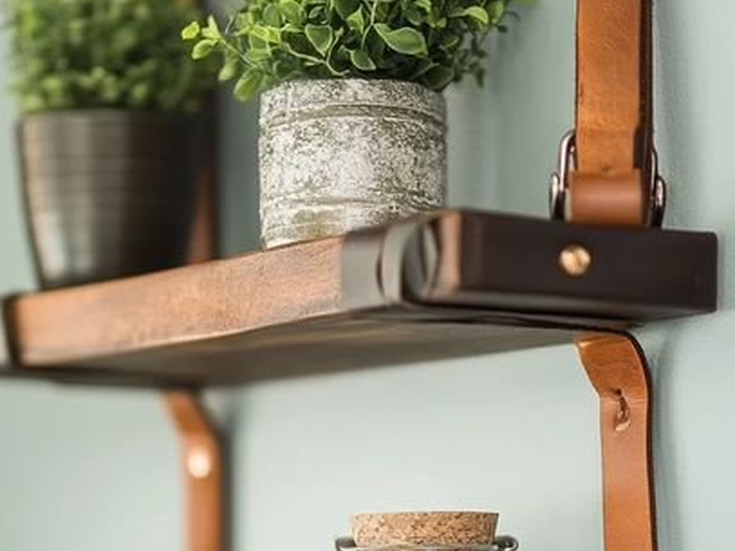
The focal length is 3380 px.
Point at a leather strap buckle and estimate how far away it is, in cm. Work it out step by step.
Pixel: (571, 165)
Opposite edges: (553, 174), (665, 197)
Apparent size = √((665 - 553)² + (197 - 174)²) = 114 px
Actual size ≈ 4.6 cm
Depth = focal length · actual size / apparent size = 3380 · 4.6 / 114 = 136.4 cm
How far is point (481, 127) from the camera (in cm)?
146.9
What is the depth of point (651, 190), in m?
1.357
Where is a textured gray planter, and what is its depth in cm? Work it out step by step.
Pixel: (347, 156)
Opposite edges: (260, 183), (445, 125)
Apparent size = √((445 - 260)² + (183 - 125)²) = 194 px
Actual size ≈ 8.0 cm
Depth = focal length · actual size / apparent size = 3380 · 8.0 / 194 = 139.4 cm
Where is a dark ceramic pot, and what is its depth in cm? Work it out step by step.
Pixel: (107, 192)
Opposite edges: (31, 244), (199, 129)
Apparent size = √((199 - 31)² + (244 - 129)²) = 204 px
Actual size ≈ 9.4 cm
Depth = focal length · actual size / apparent size = 3380 · 9.4 / 204 = 155.7 cm
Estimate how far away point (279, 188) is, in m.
1.405
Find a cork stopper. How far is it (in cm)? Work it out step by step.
Pixel: (425, 528)
Opposite edges: (353, 530), (495, 526)
Apparent size = √((495 - 353)² + (530 - 526)²) = 142 px
Actual size ≈ 5.8 cm
Depth = focal length · actual size / apparent size = 3380 · 5.8 / 142 = 138.1 cm
